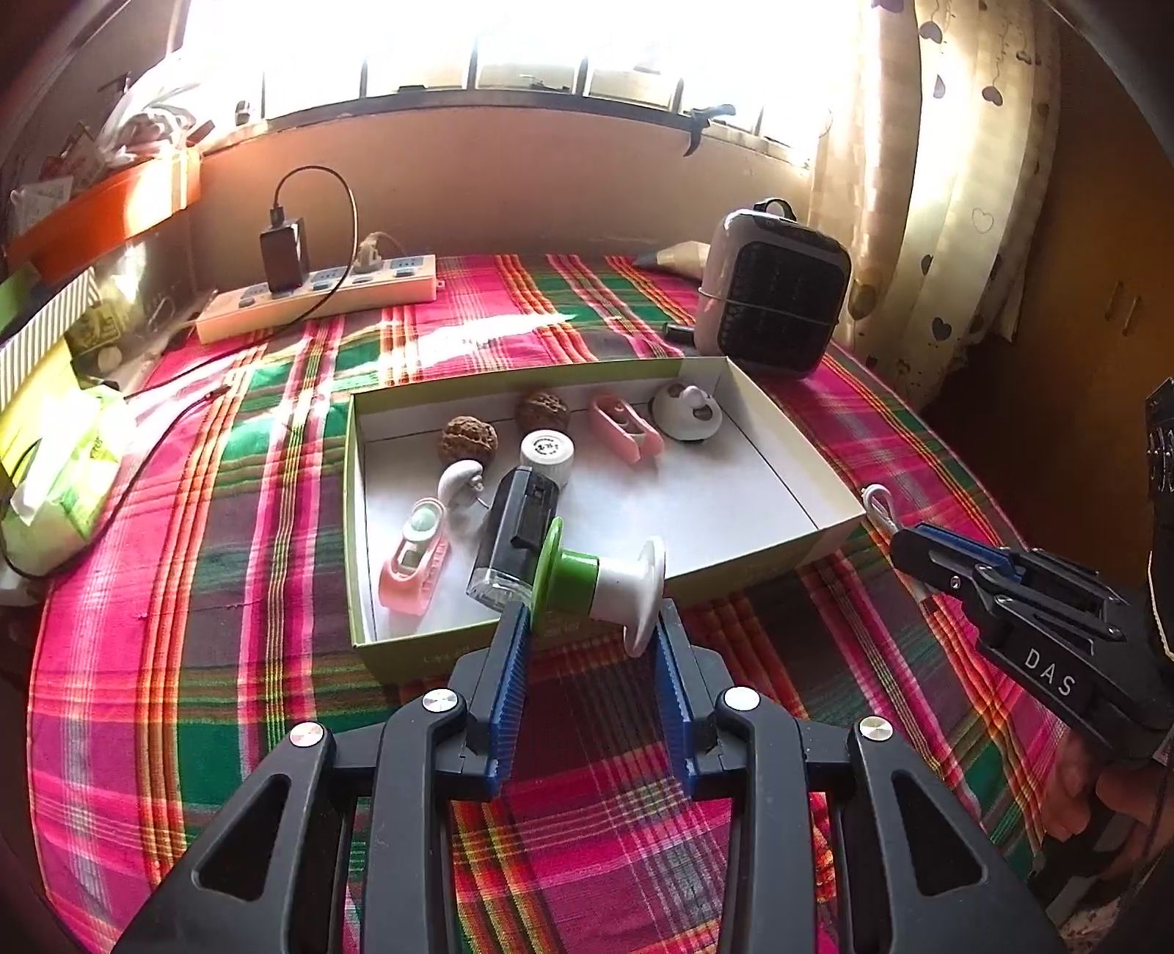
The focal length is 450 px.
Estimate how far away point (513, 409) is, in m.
0.258
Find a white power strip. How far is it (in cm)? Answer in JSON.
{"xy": [401, 279], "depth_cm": 35.1}
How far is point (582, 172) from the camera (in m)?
0.481
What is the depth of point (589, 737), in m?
0.152
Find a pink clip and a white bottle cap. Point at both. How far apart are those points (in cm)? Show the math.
Pink clip: pixel (625, 432), depth ≈ 24.4 cm
White bottle cap: pixel (548, 452), depth ≈ 22.2 cm
Difference in the image plane ≈ 4.2 cm
Depth difference = 24.4 - 22.2 = 2.2 cm
Straight-line distance = √(difference in the image plane² + depth difference²) = √(4.2² + 2.2²) = 4.7 cm
